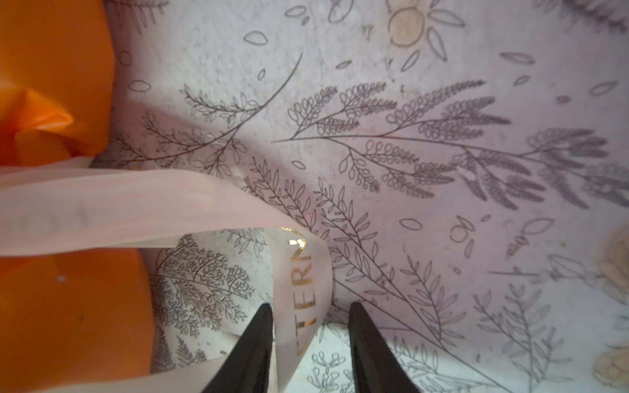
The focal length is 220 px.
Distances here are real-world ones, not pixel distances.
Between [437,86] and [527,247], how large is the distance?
0.061 m

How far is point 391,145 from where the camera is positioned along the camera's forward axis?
0.078 metres

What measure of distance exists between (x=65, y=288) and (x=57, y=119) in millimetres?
51

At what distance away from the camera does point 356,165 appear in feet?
0.268

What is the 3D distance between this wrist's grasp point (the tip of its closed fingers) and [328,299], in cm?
1.1

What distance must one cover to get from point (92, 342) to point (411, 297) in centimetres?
12.0

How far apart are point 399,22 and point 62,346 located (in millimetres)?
142

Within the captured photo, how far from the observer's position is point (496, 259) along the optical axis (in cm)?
7.9

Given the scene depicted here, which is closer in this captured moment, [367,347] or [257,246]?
[367,347]

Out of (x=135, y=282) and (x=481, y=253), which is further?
(x=135, y=282)

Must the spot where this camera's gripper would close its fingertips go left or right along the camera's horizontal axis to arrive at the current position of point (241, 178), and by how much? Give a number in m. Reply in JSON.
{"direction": "left", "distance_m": 0.028}

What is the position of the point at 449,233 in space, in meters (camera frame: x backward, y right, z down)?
(-0.080, 0.050, 0.014)

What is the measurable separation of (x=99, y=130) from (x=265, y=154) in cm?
6.7

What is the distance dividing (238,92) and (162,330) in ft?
0.432

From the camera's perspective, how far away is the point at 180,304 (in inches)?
4.67

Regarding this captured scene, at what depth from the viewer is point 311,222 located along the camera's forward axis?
0.091 m

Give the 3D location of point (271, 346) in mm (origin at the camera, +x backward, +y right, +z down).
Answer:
(-96, -17, 64)

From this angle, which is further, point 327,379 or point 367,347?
point 327,379

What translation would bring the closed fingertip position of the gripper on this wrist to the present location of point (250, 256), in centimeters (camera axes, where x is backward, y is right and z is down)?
(-0.7, -2.7, -2.2)

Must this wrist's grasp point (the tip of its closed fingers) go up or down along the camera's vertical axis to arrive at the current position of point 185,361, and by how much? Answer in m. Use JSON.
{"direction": "down", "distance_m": 0.043}

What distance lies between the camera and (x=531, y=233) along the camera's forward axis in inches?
2.94

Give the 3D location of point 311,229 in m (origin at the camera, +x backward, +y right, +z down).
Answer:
(-0.092, 0.000, 0.015)

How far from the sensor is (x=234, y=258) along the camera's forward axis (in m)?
0.104

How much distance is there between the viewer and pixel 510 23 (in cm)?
6.3

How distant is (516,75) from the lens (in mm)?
66
